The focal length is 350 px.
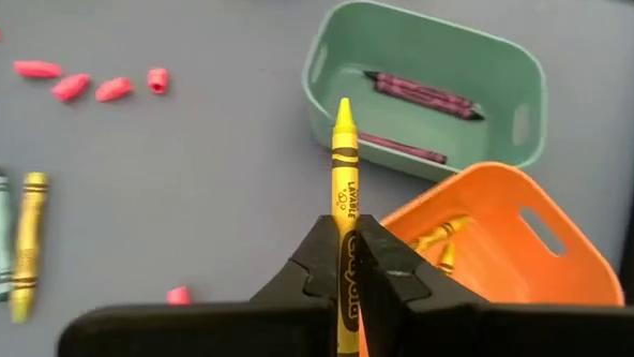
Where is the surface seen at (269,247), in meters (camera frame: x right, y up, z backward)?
(-0.032, -0.045, -0.231)

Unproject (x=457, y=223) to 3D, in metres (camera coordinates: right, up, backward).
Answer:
(0.097, -0.031, -0.240)

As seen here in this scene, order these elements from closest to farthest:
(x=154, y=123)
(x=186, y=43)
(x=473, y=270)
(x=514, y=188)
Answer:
1. (x=514, y=188)
2. (x=473, y=270)
3. (x=154, y=123)
4. (x=186, y=43)

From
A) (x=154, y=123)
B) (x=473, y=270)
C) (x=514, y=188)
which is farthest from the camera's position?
(x=154, y=123)

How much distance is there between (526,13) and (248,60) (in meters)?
0.282

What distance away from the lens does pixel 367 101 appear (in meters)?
0.283

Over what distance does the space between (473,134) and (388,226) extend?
14.0 centimetres

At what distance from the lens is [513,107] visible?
25.5 cm

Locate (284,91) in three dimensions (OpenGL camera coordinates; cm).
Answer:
(-2.7, 7.1, -28.3)

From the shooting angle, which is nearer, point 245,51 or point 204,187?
point 204,187

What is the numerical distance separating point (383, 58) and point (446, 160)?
9.6 centimetres

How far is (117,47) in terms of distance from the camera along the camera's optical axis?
28.5 centimetres

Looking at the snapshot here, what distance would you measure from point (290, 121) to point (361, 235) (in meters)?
0.195

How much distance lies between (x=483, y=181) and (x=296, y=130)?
0.447 ft

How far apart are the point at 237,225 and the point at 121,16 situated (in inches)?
8.59

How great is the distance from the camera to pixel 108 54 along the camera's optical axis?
0.281m

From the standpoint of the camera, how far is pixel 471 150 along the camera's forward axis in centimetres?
27.3

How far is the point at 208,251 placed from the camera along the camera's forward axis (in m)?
0.226

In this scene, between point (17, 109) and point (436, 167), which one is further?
point (17, 109)

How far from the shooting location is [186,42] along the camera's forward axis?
0.294m

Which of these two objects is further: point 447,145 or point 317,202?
point 447,145

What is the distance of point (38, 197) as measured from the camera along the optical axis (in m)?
0.222

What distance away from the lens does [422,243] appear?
0.760ft
